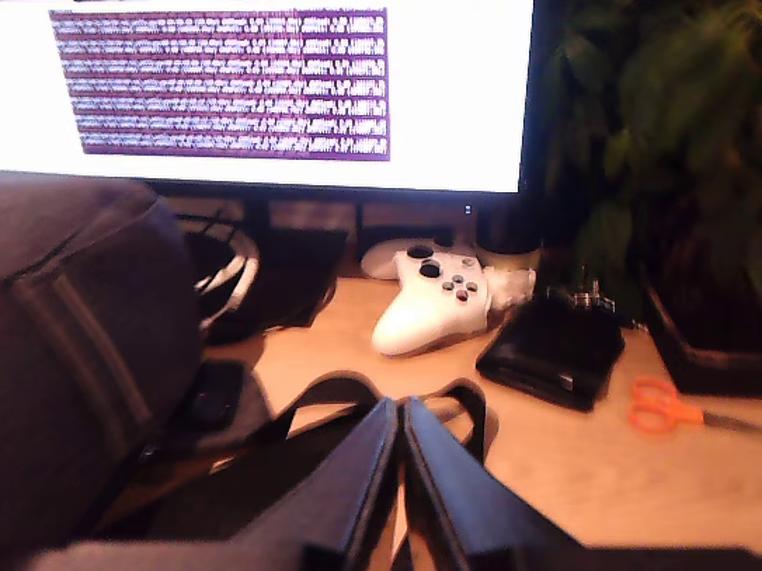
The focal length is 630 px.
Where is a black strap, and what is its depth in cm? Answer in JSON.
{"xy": [338, 415], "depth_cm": 46.1}
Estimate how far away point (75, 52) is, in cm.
50.5
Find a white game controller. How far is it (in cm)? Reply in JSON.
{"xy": [428, 302], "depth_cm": 54.1}
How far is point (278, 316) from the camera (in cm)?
57.5
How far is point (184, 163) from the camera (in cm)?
53.7
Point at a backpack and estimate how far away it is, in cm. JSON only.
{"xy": [42, 366], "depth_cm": 34.1}
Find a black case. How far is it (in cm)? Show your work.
Location: (553, 351)
Edge pixels: (501, 325), (612, 367)
Size in pixels = √((612 − 501)² + (367 − 325)²) = 119 px
Physical size ≈ 9.5 cm
Depth = focal length × physical size ÷ size in pixels = 630 × 9.5 ÷ 119 = 50.3 cm
